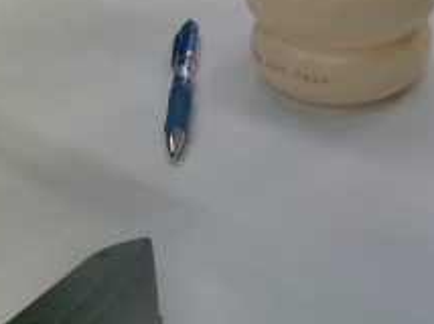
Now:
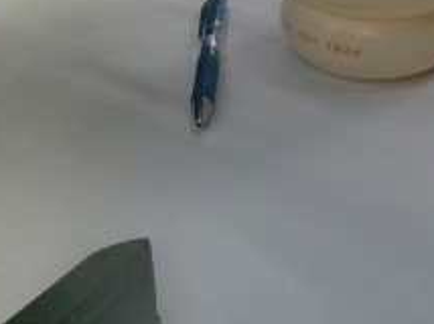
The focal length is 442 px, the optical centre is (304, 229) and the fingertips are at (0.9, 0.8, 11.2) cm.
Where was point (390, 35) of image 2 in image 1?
[356, 63]
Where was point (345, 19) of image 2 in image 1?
[313, 49]
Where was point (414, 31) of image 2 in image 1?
[378, 59]
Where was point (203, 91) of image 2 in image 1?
[176, 121]
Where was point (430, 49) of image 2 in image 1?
[394, 75]
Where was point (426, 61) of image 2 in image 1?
[391, 86]
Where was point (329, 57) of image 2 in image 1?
[298, 86]
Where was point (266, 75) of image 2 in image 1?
[238, 104]
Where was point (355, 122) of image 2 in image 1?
[326, 147]
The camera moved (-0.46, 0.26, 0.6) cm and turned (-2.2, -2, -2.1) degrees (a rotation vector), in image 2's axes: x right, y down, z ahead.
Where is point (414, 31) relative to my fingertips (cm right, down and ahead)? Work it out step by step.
Same point in image 1: (378, 59)
Lens distortion: small
Corrected for the turn = (378, 59) rotated by (2.2, 2, 2.1) degrees = (402, 41)
Parallax in x = 402 - 414 = -12 px
Pixels from centre = 402 - 304 = 98 px
Depth = (focal length · move right - pixels from centre · move ahead) / parallax = (442 · (-0.46) - 98 · 0.6) / (-12) = (-203.32 - 58.8) / (-12) = -262.12 / (-12) = 21.8 cm
Right of the camera ≈ 5.5 cm
Down from the camera ≈ -9.9 cm
Offset = (right, down, depth) - fingertips = (5.5, -9.9, 21.8) - (0.9, 0.8, 11.2) = (4.6, -10.7, 10.6) cm
Between the fingers? no
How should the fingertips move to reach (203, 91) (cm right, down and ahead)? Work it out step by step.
Same point in image 1: (176, 121)
Lens distortion: small
Corrected for the turn = (176, 121) rotated by (2.2, 2, 2.1) degrees = (196, 100)
Parallax in y = 100 - 91 = 9 px, too small to triangulate
Depth by eye ≈ 21.5 cm
Right of the camera = (x - centre x) · depth / focal length = (203 - 304) · 21.5 / 442 = -4.9 cm
Down from the camera = (y - centre y) · depth / focal length = (91 - 229) · 21.5 / 442 = -6.7 cm
Offset = (right, down, depth) - fingertips = (-4.9, -6.7, 21.5) - (0.9, 0.8, 11.2) = (-5.8, -7.5, 10.3) cm
Between the fingers? no
